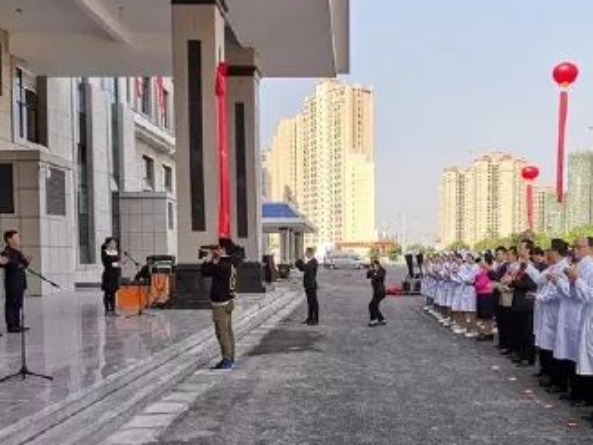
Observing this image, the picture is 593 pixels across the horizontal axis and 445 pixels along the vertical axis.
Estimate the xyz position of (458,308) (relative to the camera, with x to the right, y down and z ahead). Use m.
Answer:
(3.77, 2.01, 16.36)

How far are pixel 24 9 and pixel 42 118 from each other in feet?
17.1

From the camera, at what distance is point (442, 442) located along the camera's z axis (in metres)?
5.79

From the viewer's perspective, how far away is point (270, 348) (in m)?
12.1

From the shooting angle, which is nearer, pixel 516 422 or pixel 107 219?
pixel 516 422

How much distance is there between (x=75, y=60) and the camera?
2341 cm

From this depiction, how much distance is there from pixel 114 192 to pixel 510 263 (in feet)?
79.6

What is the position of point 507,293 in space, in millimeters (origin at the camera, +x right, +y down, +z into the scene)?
(3315, 1124, 10977)

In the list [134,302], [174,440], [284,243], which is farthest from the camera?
[284,243]

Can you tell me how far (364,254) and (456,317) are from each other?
62718mm

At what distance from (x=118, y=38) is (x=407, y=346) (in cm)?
1429

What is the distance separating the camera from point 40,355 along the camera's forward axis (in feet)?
30.6

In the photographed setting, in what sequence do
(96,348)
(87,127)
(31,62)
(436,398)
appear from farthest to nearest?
(87,127) > (31,62) > (96,348) > (436,398)

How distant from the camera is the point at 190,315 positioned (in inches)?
584

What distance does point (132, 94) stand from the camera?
120 ft

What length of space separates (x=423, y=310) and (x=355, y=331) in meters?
6.60

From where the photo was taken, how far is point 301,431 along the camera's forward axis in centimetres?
626

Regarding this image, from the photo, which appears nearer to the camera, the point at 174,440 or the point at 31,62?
the point at 174,440

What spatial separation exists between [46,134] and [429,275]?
13.3 metres

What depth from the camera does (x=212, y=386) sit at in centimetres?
864

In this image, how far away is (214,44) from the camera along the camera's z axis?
52.0ft

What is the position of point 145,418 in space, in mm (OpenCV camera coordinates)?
(-1428, 1890, 6975)

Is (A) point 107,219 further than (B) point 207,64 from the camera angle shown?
Yes
